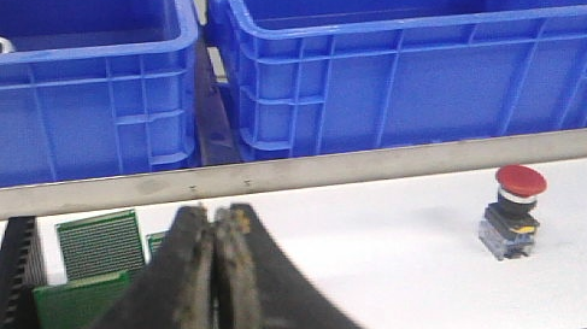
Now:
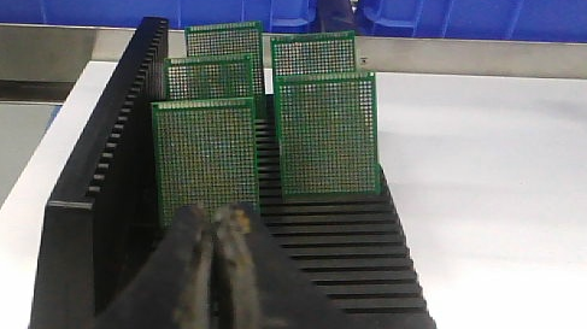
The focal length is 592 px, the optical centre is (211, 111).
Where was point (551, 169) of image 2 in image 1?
[428, 302]
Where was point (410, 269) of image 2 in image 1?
out of view
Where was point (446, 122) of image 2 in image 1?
[330, 252]
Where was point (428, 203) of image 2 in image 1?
out of view
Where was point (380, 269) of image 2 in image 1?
out of view
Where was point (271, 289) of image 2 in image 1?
on the gripper
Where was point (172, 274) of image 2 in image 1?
on the gripper
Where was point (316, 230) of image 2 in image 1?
out of view
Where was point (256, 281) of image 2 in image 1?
on the gripper
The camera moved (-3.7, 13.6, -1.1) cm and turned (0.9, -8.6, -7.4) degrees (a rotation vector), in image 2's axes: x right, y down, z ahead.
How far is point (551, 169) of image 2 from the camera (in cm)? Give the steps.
Match in image 1: (428, 302)
Lens distortion: small
Corrected for the turn = (428, 302) rotated by (-0.9, 8.6, 7.4) degrees = (507, 360)
Parallax in y = 360 - 169 = 191 px
Pixels from centre = 360 - 111 = 249 px
Depth = (focal length × move down - pixels from centre × move ahead) / parallax = (592 × 13.6 - 249 × (-1.1)) / 191 = (8051.2 - (-273.9)) / 191 = 8325.1 / 191 = 43.6 cm
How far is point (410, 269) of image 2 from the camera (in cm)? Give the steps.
Match in image 1: out of view, so can't triangulate
Depth ≈ 30.4 cm
